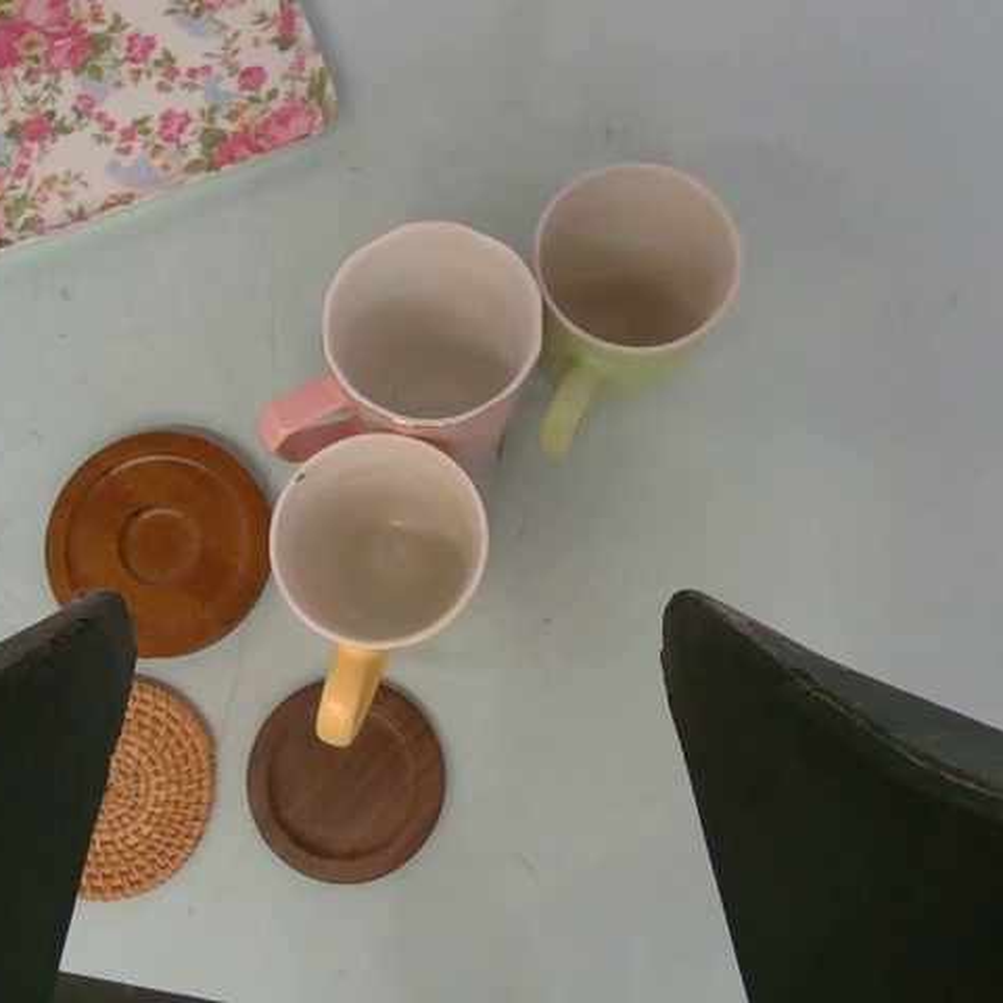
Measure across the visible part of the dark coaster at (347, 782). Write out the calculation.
Actual size ≈ 9.0 cm
Edge pixels: (247, 781), (445, 786)
Apparent size = √((445 − 247)² + (786 − 781)²) = 198 px
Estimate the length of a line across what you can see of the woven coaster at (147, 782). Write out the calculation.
Actual size ≈ 9.1 cm
Edge pixels: (133, 897), (183, 696)
Apparent size = √((183 − 133)² + (897 − 696)²) = 207 px
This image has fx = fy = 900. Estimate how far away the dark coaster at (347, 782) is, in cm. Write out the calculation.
Distance = focal length × actual size ÷ apparent size = 900 × 9.0 ÷ 198 = 40.9 cm
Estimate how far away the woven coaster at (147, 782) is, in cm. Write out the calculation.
Distance = focal length × actual size ÷ apparent size = 900 × 9.1 ÷ 207 = 39.6 cm
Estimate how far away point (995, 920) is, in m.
0.065
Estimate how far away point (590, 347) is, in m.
0.339
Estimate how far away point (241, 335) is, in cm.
46.0
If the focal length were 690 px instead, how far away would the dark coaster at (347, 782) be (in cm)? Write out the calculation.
Distance = focal length × actual size ÷ apparent size = 690 × 9.0 ÷ 198 = 31.4 cm
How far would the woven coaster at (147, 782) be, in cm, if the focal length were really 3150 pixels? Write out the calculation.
Distance = focal length × actual size ÷ apparent size = 3150 × 9.1 ÷ 207 = 138.5 cm
